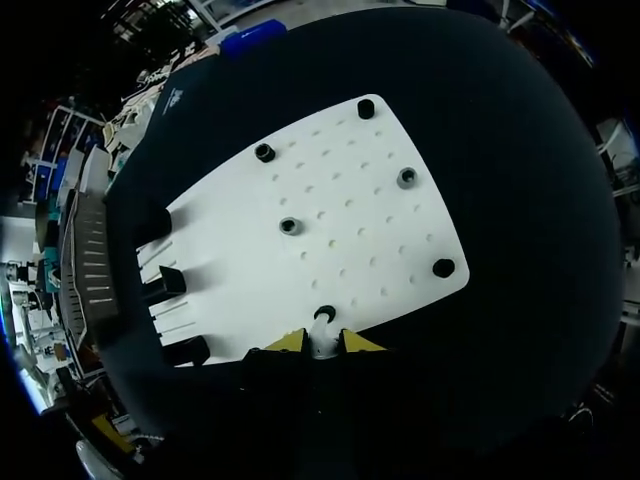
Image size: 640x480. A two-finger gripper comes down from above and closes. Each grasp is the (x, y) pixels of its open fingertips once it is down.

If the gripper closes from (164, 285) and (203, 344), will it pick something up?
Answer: No

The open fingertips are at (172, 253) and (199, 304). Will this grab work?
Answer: Yes

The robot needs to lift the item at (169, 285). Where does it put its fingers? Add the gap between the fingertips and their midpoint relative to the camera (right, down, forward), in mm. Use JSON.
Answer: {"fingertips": [[179, 251], [188, 306]], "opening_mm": 48, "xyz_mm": [-120, 24, 150]}

